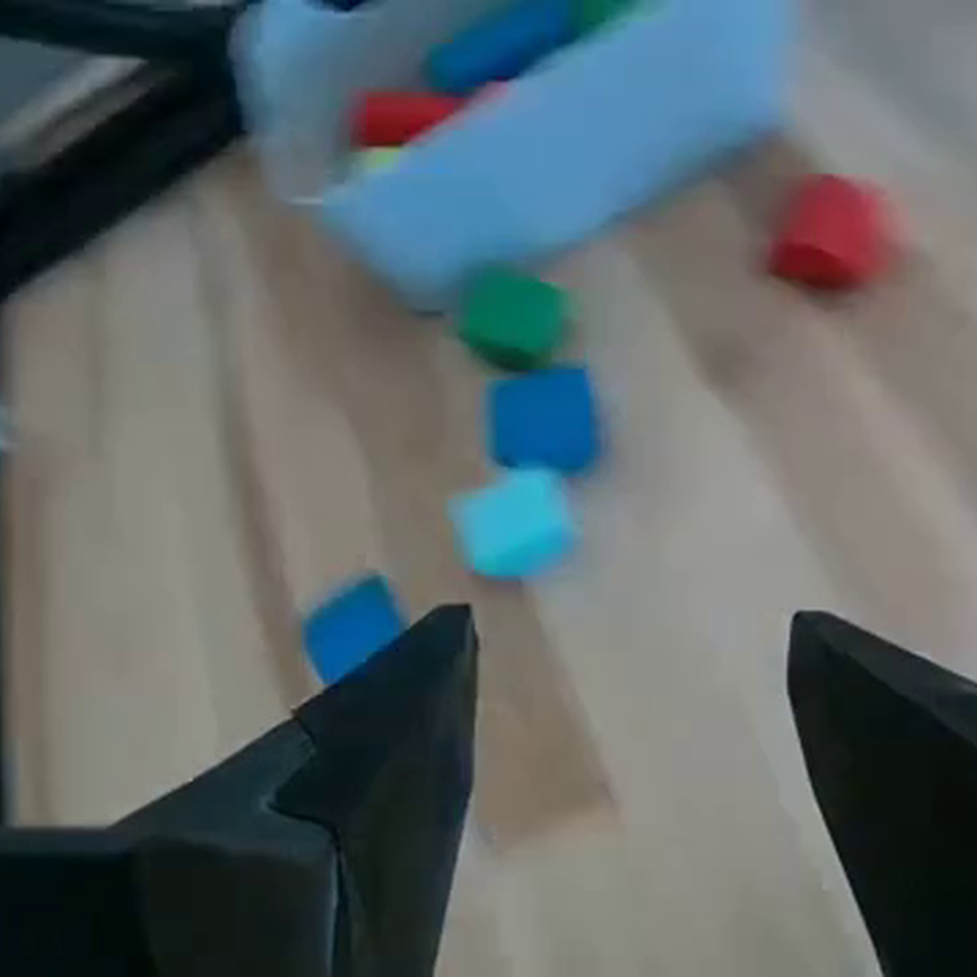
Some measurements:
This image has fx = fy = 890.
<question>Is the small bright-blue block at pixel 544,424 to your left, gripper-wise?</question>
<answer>yep</answer>
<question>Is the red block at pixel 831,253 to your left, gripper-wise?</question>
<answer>nope</answer>
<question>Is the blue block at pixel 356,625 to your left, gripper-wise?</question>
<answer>yep</answer>
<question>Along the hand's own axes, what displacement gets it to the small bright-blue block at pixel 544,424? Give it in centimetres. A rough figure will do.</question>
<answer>1 centimetre left, 3 centimetres down and 20 centimetres forward</answer>
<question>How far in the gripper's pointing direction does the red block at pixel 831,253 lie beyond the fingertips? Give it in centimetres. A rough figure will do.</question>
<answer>21 centimetres</answer>
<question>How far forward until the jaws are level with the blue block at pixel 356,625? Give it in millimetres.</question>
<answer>172 millimetres</answer>
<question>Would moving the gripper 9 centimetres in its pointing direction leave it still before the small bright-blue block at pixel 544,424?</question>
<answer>yep</answer>
